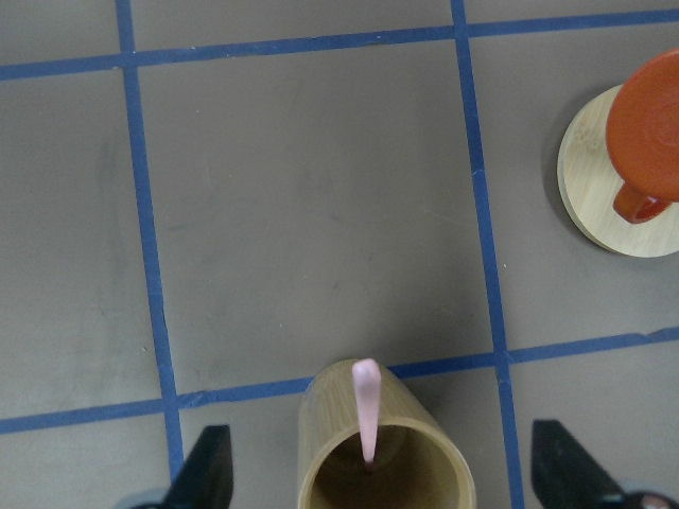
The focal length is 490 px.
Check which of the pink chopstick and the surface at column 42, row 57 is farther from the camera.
surface at column 42, row 57
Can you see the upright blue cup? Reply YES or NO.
NO
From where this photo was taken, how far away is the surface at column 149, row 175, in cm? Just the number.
34.1
